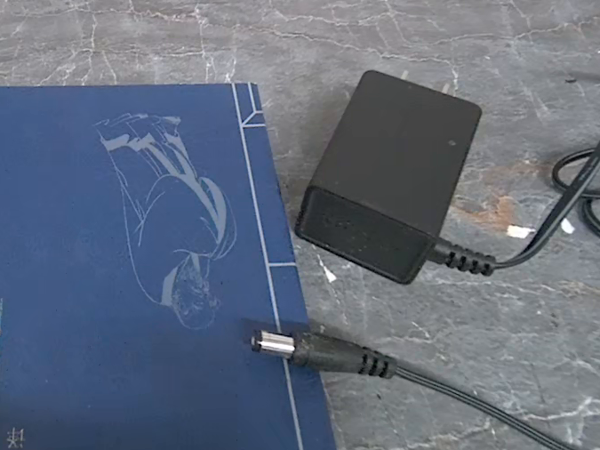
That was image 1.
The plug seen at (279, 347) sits one hundred fifty-nine millimetres from the camera.
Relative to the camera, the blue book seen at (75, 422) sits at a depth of one hundred forty millimetres.
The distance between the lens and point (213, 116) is two hundred two millimetres.
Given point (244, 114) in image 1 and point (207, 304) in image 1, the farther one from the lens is point (244, 114) in image 1.
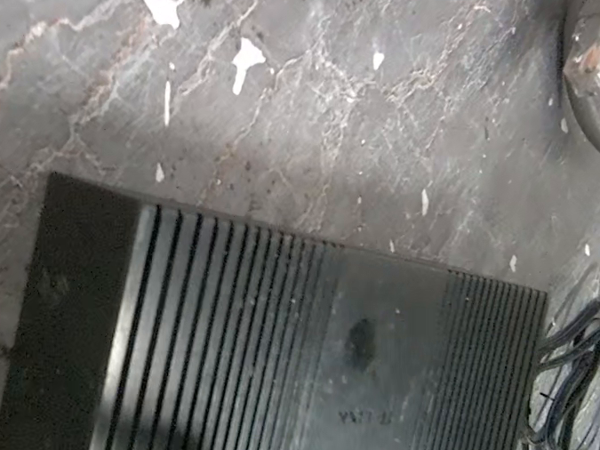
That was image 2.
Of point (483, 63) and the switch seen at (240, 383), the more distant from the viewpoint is point (483, 63).
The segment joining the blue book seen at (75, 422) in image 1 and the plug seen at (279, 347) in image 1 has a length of fifty-four millimetres.
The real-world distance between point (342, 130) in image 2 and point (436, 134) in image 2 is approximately forty-two millimetres.
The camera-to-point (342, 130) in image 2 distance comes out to one hundred sixty millimetres.
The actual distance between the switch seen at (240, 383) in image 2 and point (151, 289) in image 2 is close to twenty-six millimetres.
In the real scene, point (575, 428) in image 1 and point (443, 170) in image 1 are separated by sixty-seven millimetres, point to point.
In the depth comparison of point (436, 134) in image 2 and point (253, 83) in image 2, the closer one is point (253, 83) in image 2.
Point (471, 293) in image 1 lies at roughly one hundred ninety-eight millimetres from the camera.
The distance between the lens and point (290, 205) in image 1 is two hundred one millimetres.
